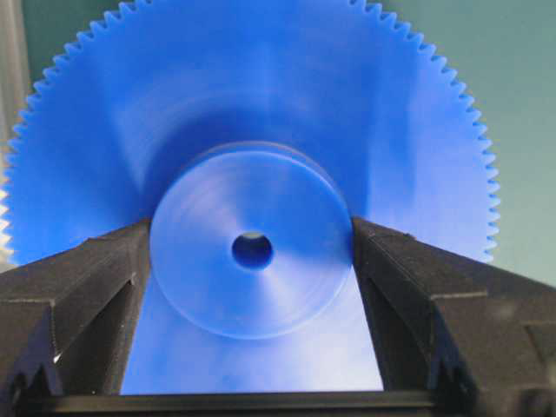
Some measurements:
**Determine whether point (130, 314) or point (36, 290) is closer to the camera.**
The nearer one is point (36, 290).

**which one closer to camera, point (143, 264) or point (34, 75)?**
Point (143, 264) is nearer.

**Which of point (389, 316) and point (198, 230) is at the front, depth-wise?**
Point (389, 316) is closest.

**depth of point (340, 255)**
164 mm, roughly.

